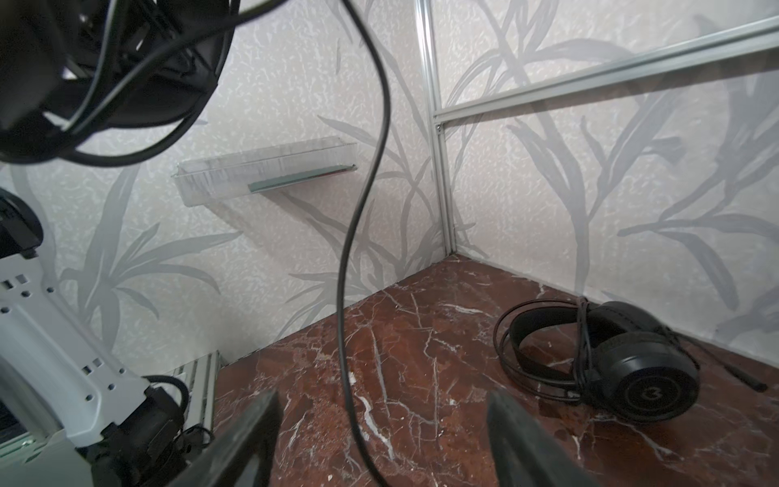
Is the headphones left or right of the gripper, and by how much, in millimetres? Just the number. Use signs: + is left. -290
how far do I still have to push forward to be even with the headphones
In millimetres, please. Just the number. 151
